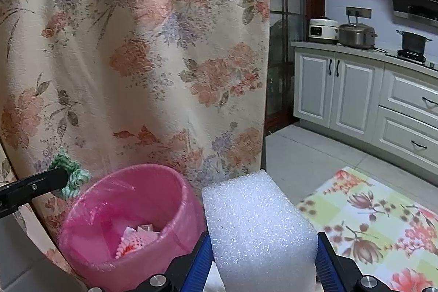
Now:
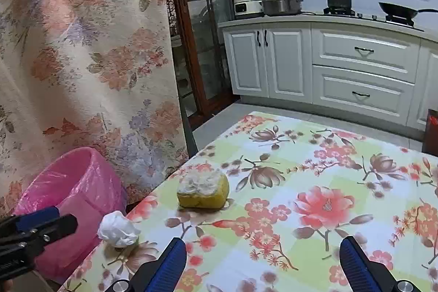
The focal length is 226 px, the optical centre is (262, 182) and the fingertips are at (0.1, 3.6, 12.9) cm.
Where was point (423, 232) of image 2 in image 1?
out of view
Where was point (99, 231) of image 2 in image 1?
[203, 289]
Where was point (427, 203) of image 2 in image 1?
out of view
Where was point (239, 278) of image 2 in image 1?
out of view
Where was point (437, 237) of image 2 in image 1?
out of view
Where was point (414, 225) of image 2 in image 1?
out of view
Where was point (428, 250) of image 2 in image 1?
out of view
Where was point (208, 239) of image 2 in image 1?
out of view
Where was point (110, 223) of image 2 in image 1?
[216, 282]
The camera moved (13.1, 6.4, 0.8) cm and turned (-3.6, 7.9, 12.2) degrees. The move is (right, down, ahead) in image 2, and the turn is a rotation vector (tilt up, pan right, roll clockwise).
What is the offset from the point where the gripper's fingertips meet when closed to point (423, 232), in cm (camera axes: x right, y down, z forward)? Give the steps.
Match in image 1: out of view, so can't triangulate
Depth ≈ 22.7 cm
Right of the camera ≈ 20.4 cm
Down from the camera ≈ 6.3 cm
From the fingertips = (right, down, depth) - fingertips = (20.4, 6.3, 22.7) - (0.1, 3.6, 12.9) = (20.3, 2.7, 9.8) cm
Between the fingers? no
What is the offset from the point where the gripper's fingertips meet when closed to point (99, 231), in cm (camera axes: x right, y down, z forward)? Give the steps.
Match in image 1: (203, 289)
Lens distortion: too large to triangulate
Depth ≈ 23.4 cm
Right of the camera ≈ -21.3 cm
Down from the camera ≈ 6.4 cm
From the fingertips = (right, down, depth) - fingertips = (-21.3, 6.4, 23.4) - (0.1, 3.6, 12.9) = (-21.4, 2.8, 10.5) cm
Between the fingers? no
